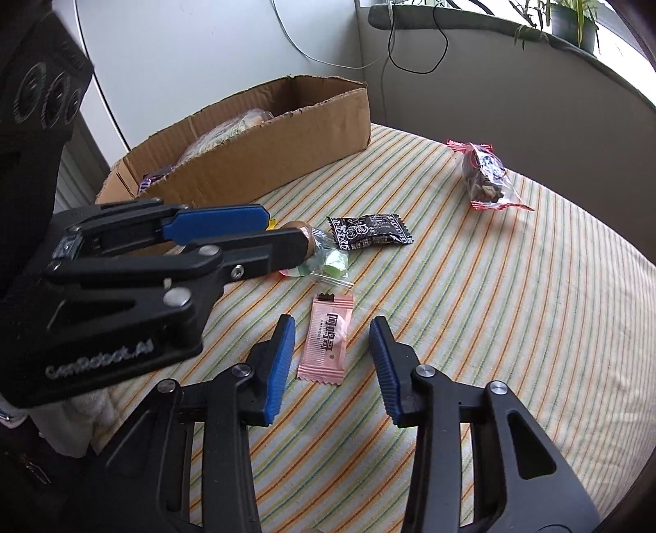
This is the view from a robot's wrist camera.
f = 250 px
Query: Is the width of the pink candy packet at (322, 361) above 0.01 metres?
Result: yes
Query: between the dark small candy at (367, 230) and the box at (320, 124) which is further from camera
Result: It would be the box.
